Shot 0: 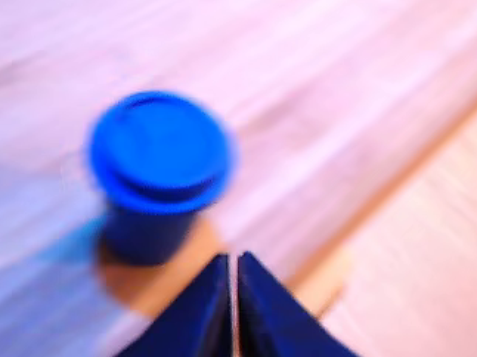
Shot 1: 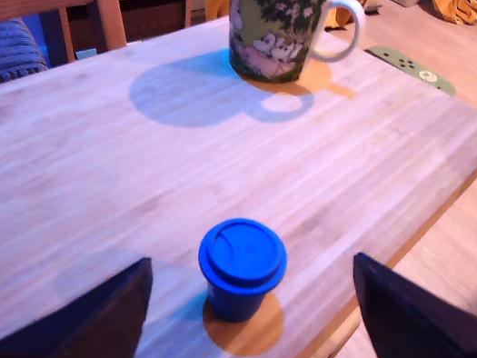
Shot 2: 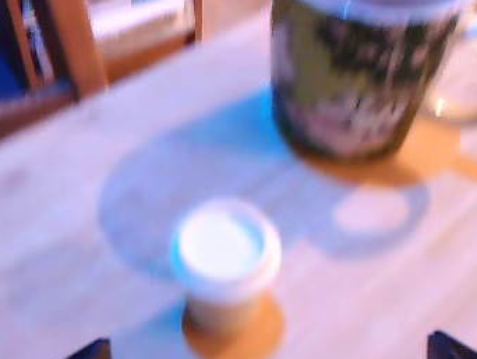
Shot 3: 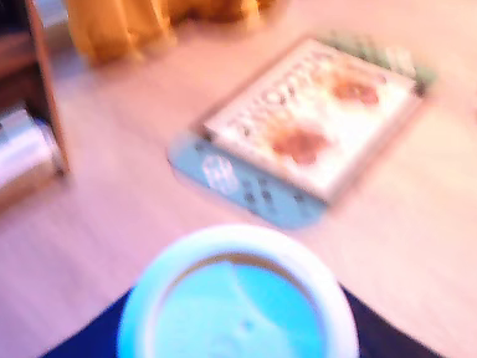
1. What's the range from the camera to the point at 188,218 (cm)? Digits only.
133.4
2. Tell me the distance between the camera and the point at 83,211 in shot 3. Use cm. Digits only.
133.1
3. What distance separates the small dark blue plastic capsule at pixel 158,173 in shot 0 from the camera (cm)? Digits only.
15.3
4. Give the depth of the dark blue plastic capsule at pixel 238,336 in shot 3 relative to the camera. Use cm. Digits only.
8.7
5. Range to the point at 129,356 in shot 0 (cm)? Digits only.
9.0
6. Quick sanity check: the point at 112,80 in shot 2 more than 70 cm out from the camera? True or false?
true
